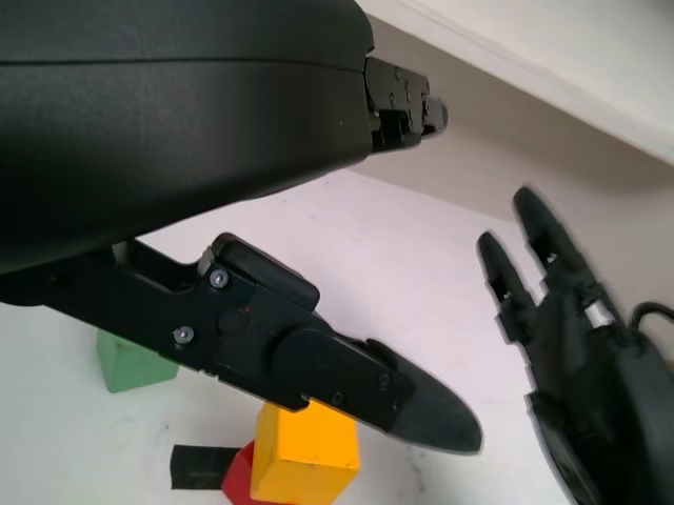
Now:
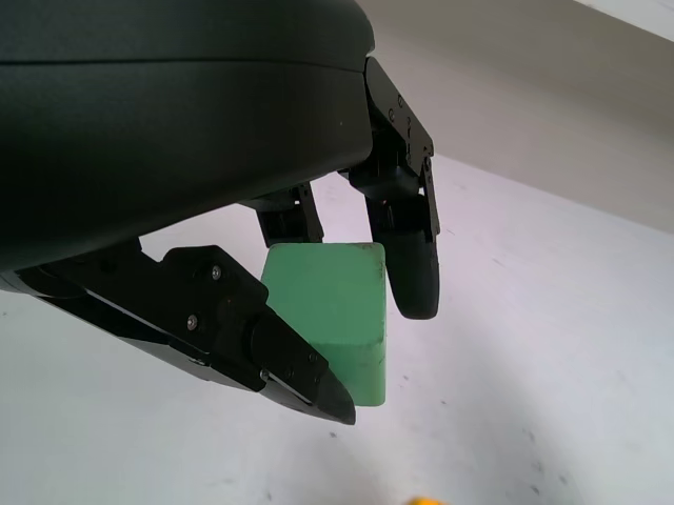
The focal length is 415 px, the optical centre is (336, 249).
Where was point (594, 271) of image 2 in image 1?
[449, 244]
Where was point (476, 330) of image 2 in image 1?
[354, 289]
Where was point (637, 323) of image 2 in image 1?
[480, 282]
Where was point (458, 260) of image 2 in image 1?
[339, 234]
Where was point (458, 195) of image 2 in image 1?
[338, 181]
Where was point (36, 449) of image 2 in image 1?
out of view
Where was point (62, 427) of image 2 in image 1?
out of view
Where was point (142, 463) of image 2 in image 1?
[56, 406]
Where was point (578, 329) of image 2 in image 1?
[436, 287]
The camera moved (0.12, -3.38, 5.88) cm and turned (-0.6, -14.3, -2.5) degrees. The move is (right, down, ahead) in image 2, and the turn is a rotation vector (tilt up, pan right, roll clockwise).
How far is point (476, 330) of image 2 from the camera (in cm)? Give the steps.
Match in image 1: (354, 289)
Lens distortion: small
Without the rotation = (354, 289) rotated by (0.6, 14.3, 2.5) degrees = (459, 289)
Shift in y = 289 - 330 = -41 px
Pixels from centre = 289 - 249 = 40 px
Depth = (focal length × move down - pixels from centre × move ahead) / shift = (415 × (-3.38) - 40 × 5.88) / (-41) = (-1402.7 - 235.2) / (-41) = -1637.9 / (-41) = 39.9 cm
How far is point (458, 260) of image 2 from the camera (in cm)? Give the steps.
Match in image 1: (339, 234)
Lens distortion: small
Without the rotation = (339, 234) rotated by (0.6, 14.3, 2.5) degrees = (446, 232)
Shift in y = 232 - 260 = -28 px
Pixels from centre = 232 - 249 = -17 px
Depth = (focal length × move down - pixels from centre × move ahead) / shift = (415 × (-3.38) - (-17) × 5.88) / (-28) = (-1402.7 - (-99.96)) / (-28) = -1302.74 / (-28) = 46.5 cm
